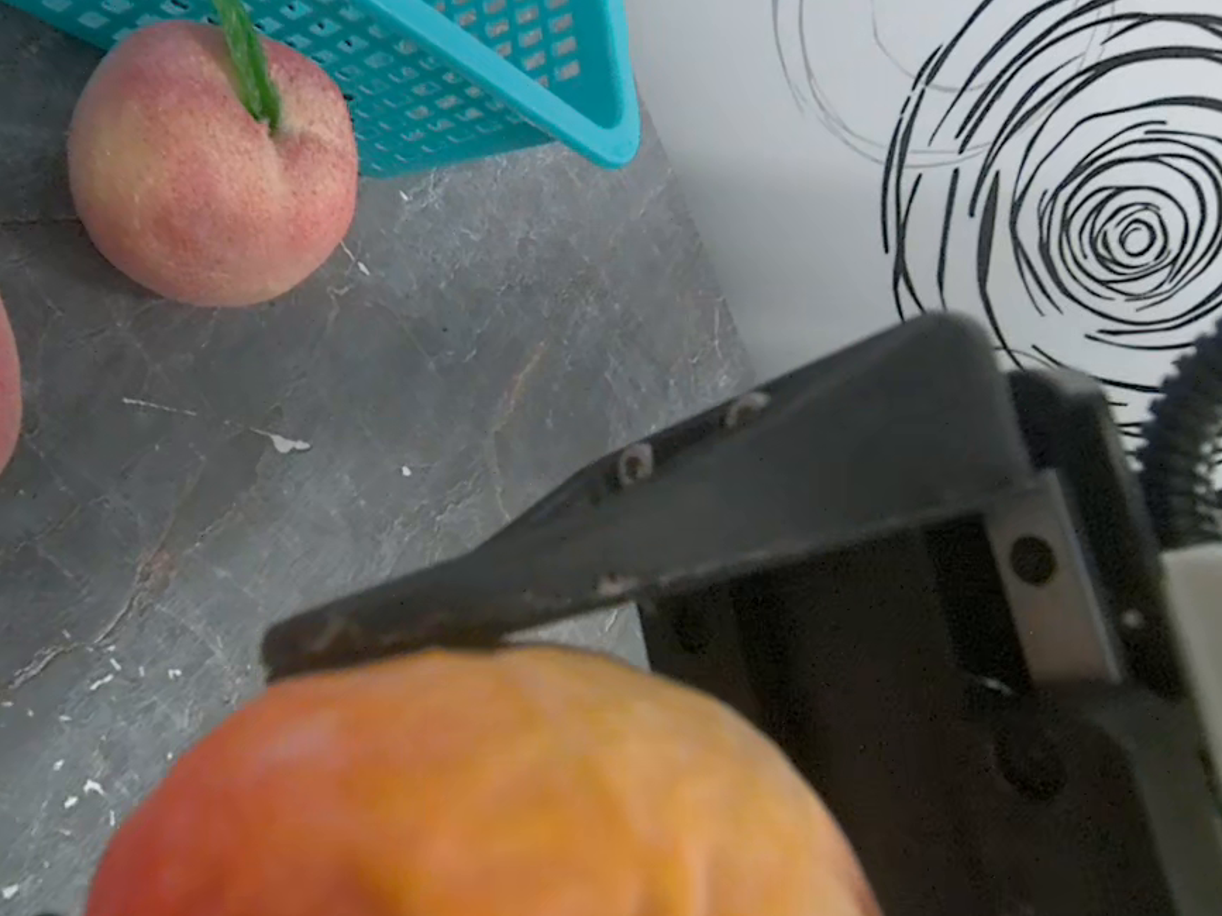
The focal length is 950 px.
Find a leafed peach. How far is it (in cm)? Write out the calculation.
Location: (213, 162)
Endpoints: (175, 300), (236, 84)
Size in the image = sqrt((236 - 175)^2 + (300 - 84)^2) = 224 px
Physical size: about 5.8 cm
Distance = focal length * physical size / size in the image = 950 * 5.8 / 224 = 24.6 cm
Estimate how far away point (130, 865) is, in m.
0.072
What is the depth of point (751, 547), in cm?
9.1
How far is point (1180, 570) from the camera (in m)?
0.112
